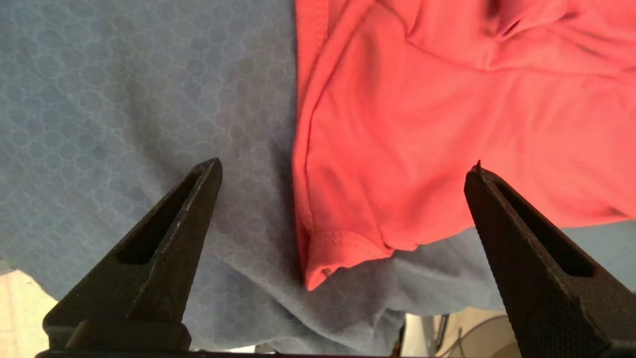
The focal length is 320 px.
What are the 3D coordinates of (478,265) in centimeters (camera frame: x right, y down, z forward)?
(11.2, 5.7, 22.5)

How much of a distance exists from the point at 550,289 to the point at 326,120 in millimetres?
100

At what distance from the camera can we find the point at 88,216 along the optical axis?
14.1 centimetres

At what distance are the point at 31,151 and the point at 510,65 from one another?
22.0 centimetres

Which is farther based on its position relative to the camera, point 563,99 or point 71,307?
point 563,99

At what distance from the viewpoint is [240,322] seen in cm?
16.2

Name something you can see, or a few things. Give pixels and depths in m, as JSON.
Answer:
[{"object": "sleeve hem", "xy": [337, 248], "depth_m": 0.146}]

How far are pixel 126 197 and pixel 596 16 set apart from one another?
23.6 cm

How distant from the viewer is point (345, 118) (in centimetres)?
14.5

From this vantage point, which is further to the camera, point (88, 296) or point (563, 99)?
point (563, 99)

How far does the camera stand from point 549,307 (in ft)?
0.249

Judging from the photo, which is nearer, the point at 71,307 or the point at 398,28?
the point at 71,307

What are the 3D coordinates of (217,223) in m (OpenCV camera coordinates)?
(-0.042, 0.017, 0.137)

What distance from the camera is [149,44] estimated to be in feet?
0.384

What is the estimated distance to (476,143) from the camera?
172 mm

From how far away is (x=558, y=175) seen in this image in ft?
0.657

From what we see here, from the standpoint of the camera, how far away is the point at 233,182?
5.63 inches

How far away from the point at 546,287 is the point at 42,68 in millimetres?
171
